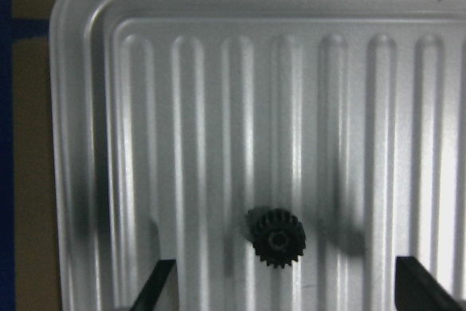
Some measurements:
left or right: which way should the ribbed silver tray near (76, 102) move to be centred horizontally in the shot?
Right
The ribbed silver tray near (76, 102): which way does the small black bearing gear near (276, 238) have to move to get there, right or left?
Left
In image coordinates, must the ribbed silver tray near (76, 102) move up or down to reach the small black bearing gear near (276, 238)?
Down
